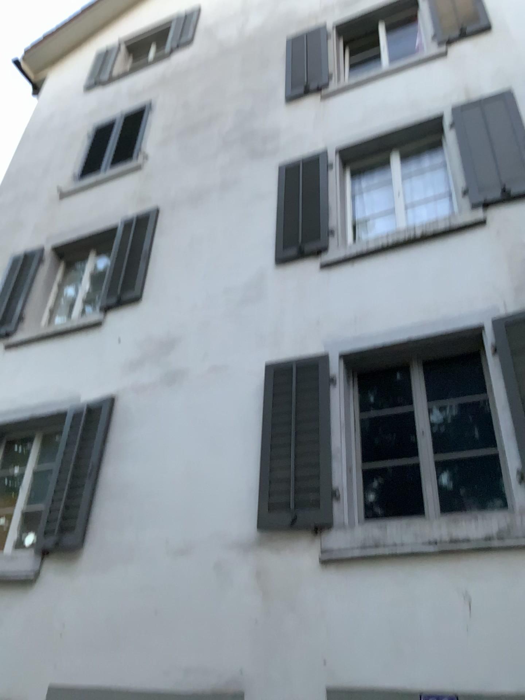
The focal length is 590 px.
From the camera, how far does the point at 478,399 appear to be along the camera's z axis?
4195 millimetres

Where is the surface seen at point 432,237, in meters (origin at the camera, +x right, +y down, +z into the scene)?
(1.44, -0.88, 4.94)

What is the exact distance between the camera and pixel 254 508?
4.28 m

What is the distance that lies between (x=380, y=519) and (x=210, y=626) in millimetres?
1353

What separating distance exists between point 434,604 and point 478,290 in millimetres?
2290

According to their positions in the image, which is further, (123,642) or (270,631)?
(123,642)

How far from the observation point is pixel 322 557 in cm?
383

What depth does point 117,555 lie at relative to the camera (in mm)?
4664

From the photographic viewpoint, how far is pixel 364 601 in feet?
11.8

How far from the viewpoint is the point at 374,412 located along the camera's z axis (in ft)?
14.9

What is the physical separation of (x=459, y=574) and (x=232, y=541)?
5.21ft

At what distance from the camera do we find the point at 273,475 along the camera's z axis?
428 centimetres

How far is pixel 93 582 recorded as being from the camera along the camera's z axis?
4.59m

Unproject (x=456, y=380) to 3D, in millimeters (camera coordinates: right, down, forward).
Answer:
(1442, 274, 4336)

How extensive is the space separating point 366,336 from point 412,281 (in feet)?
2.00

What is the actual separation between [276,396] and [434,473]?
1.32 metres

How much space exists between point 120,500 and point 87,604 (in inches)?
33.0

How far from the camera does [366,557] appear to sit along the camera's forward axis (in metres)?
3.71

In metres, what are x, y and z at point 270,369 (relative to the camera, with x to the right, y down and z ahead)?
(0.08, 0.22, 4.83)
